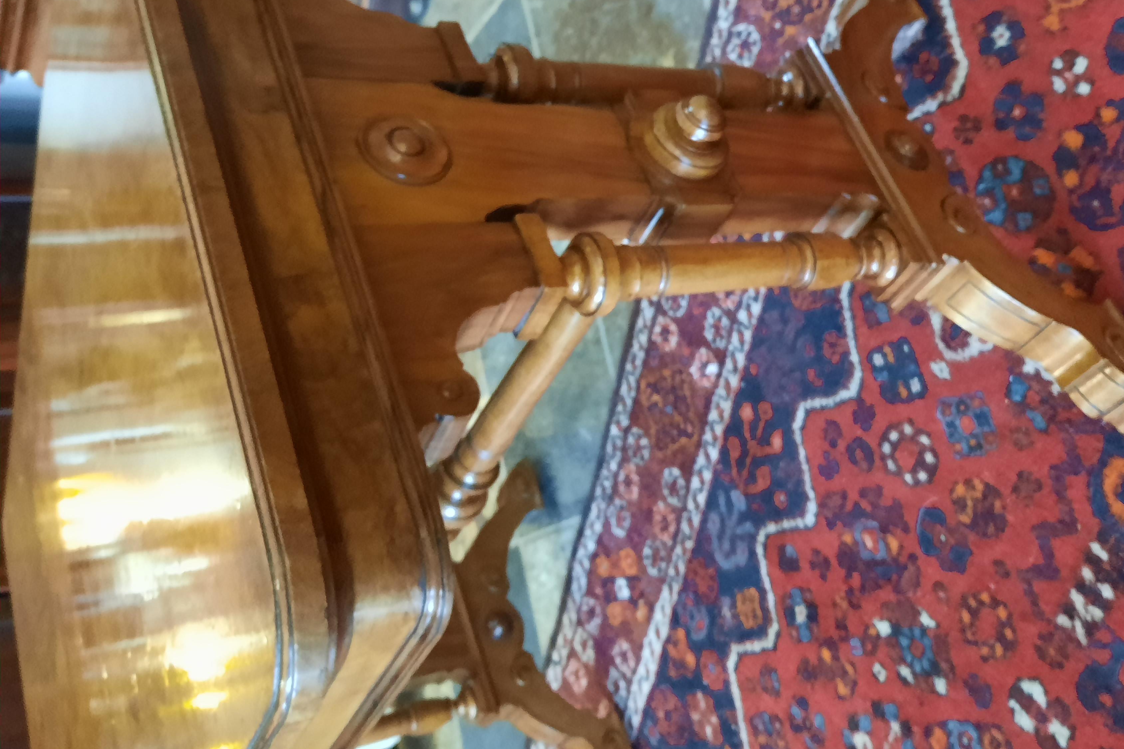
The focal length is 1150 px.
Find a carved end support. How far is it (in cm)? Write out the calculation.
Location: (956, 224)
Edge pixels: (840, 28), (1116, 428)
Span in the image = √((1116 − 840)² + (428 − 28)²) = 486 px
Real span ≈ 60.1 cm
Depth = focal length × real span / span in the image = 1150 × 60.1 / 486 = 142.2 cm
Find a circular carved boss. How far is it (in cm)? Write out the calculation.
Location: (405, 151)
Edge pixels: (361, 135), (450, 165)
Span in the image = √((450 − 361)² + (165 − 135)²) = 94 px
Real span ≈ 9.2 cm
Depth = focal length × real span / span in the image = 1150 × 9.2 / 94 = 112.6 cm
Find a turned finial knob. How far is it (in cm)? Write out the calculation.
Location: (689, 137)
Edge pixels: (674, 175), (705, 96)
Span in the image = √((705 − 674)² + (175 − 96)²) = 85 px
Real span ≈ 9.1 cm
Depth = focal length × real span / span in the image = 1150 × 9.1 / 85 = 123.1 cm
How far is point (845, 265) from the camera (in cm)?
131.7
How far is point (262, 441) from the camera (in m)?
0.874
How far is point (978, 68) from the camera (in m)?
1.709
